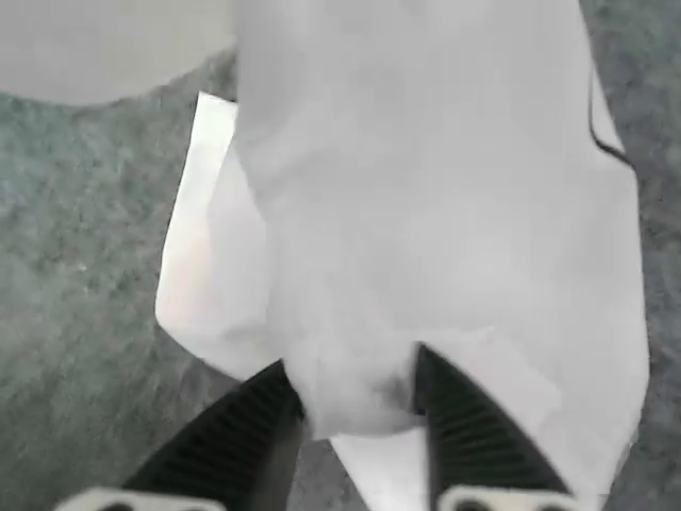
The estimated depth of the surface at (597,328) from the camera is 0.17 m.
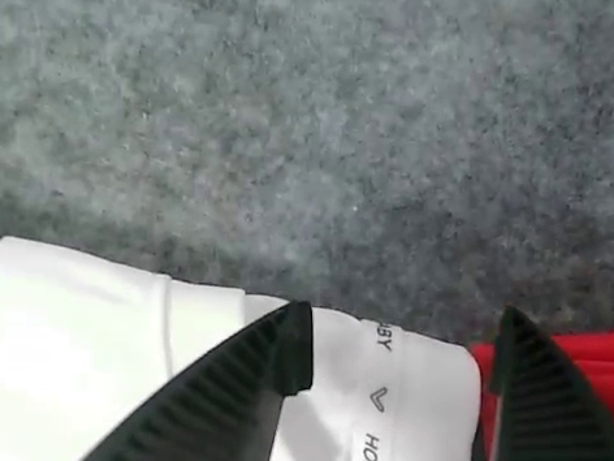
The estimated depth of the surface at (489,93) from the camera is 0.16 m.
